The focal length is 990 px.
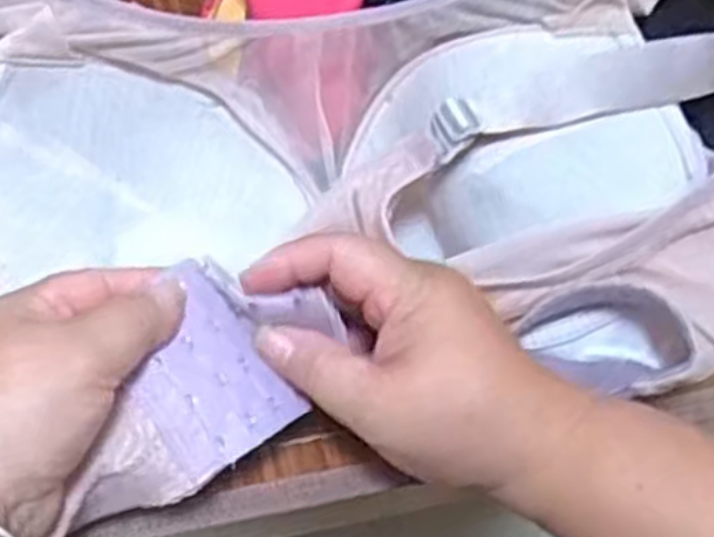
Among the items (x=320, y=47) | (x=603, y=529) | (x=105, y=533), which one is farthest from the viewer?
(x=320, y=47)

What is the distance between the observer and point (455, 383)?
0.334m

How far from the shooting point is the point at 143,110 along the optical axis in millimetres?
430

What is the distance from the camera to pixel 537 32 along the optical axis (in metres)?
0.422

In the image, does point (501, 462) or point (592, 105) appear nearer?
point (501, 462)

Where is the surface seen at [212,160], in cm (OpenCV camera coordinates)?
(-6.4, -4.8, 43.7)

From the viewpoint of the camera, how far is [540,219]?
1.337 ft

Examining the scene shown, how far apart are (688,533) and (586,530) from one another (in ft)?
0.102

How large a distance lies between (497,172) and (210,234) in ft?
0.413

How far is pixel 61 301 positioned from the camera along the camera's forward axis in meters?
0.344

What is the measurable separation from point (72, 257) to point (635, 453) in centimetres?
23.5

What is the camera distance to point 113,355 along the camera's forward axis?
32.3 centimetres

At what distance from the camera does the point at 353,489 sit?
1.318 ft

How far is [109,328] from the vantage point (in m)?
0.329

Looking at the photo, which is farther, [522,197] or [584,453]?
[522,197]

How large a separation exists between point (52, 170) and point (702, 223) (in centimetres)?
26.2

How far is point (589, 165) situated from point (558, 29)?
2.25 inches

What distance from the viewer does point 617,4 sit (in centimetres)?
42.1

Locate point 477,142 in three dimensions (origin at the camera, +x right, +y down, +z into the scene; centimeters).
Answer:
(4.7, -5.0, 40.6)

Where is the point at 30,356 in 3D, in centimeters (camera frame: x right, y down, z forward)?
(-10.4, 2.8, 30.6)

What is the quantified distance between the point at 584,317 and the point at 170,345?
17.5cm

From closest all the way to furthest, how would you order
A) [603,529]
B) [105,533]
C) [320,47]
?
[603,529] < [105,533] < [320,47]

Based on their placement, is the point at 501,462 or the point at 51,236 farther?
the point at 51,236
